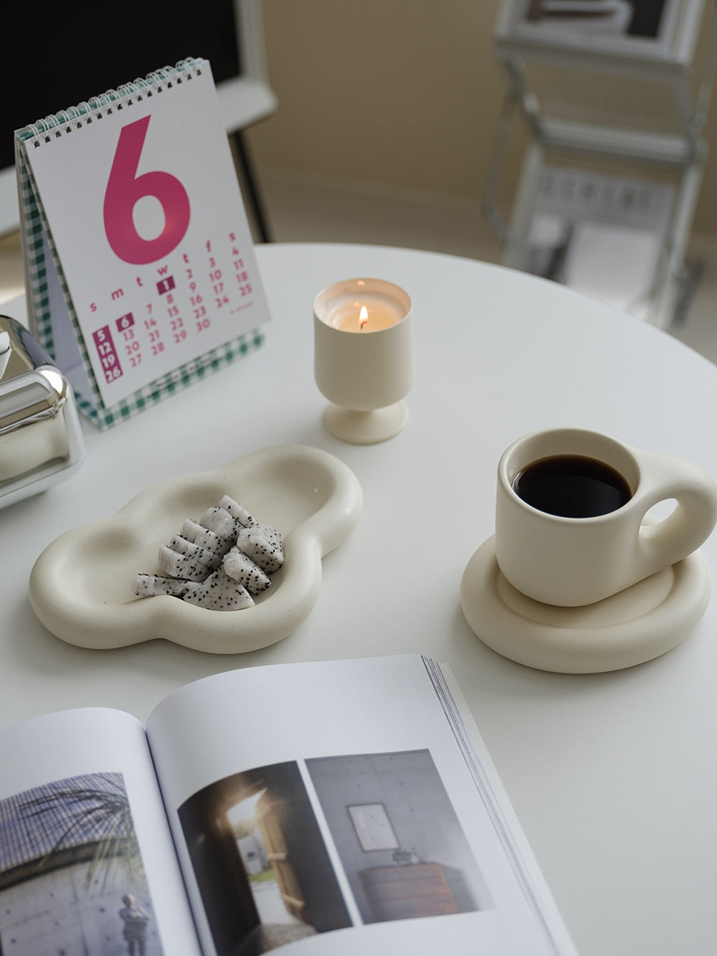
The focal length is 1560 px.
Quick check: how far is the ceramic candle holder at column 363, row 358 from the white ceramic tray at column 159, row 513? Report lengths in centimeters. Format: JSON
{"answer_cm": 17.0}
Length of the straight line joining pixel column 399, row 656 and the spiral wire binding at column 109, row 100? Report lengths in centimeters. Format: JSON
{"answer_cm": 42.0}
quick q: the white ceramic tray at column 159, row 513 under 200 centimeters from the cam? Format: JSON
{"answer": true}
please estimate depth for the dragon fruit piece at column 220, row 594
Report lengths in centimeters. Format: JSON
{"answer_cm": 95.7}
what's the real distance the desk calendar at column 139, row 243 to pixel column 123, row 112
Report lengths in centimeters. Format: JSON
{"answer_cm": 9.0}
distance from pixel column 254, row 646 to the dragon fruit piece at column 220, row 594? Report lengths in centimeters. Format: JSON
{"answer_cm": 4.2}
